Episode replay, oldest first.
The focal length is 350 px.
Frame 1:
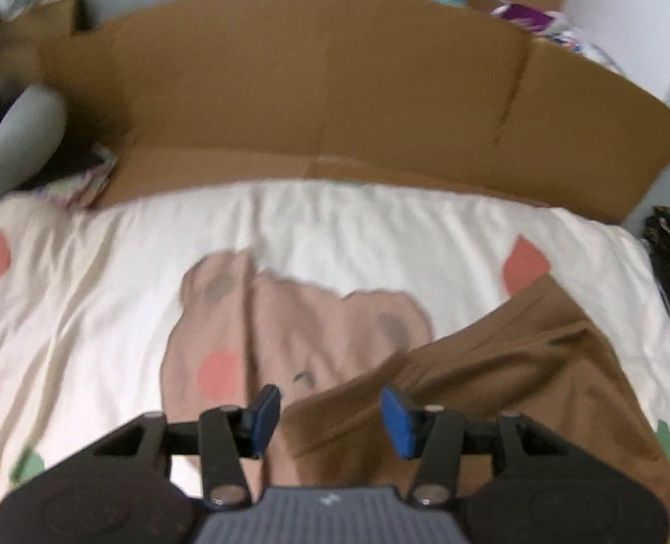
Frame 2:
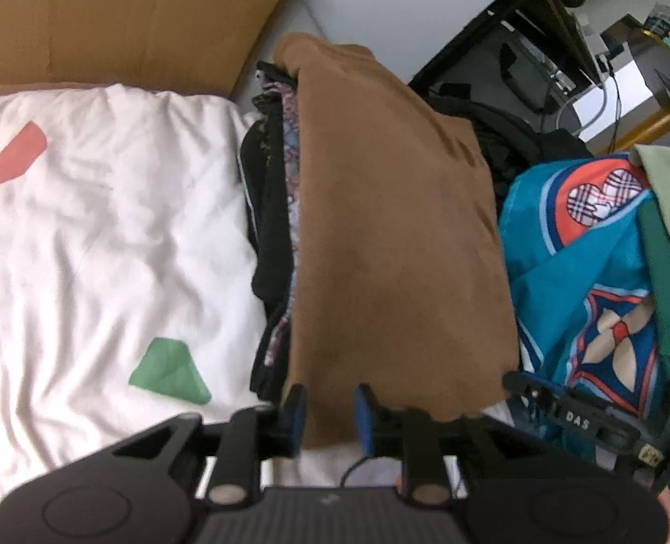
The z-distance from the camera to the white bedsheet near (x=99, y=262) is nineteen centimetres.
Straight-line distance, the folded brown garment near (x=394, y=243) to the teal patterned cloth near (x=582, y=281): twenty-four centimetres.
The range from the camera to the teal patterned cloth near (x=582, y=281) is thirty centimetres.
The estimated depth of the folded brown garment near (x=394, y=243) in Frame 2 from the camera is twenty-one centimetres.
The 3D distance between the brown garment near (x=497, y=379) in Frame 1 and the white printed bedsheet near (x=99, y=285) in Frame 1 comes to thirty-one centimetres.
